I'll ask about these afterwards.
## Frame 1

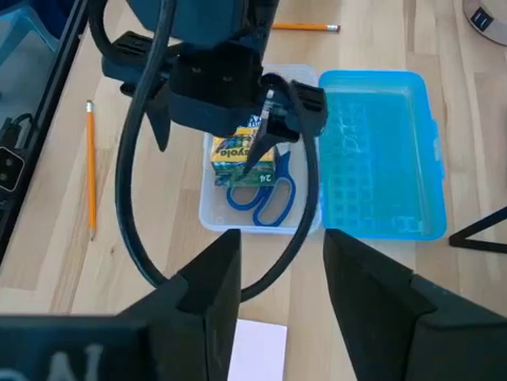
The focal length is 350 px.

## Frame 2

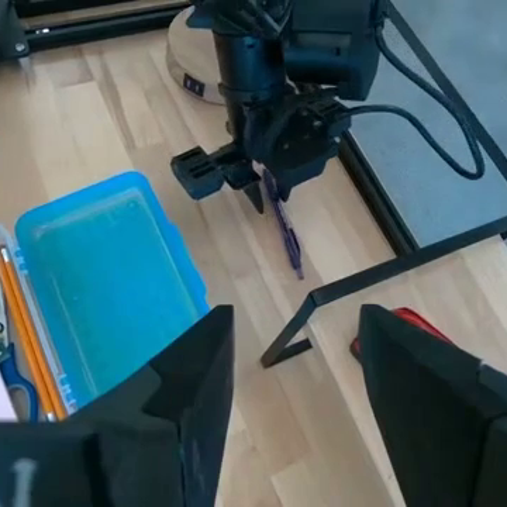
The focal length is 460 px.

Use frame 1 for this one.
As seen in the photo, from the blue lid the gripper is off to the left.
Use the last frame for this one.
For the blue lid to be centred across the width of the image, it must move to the right.
